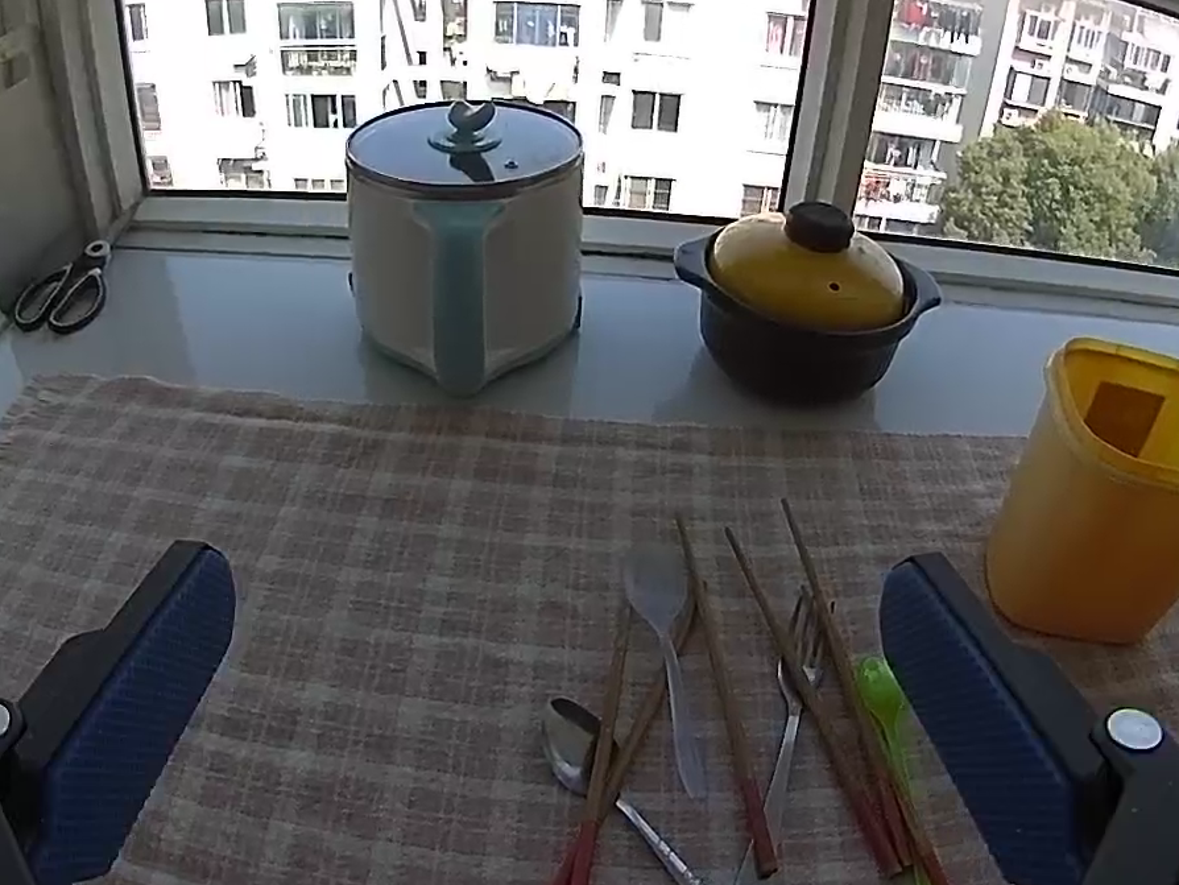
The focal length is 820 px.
### What's the distance to the pot seen at (462, 193) from the camera position?
Roughly 48.9 cm.

### Grasp planning: width of the pot seen at (462, 193)?
Roughly 15.8 cm.

### Which is the far one, the metal spoon seen at (660, 586) or the cloth seen at (336, 859)?
The metal spoon.

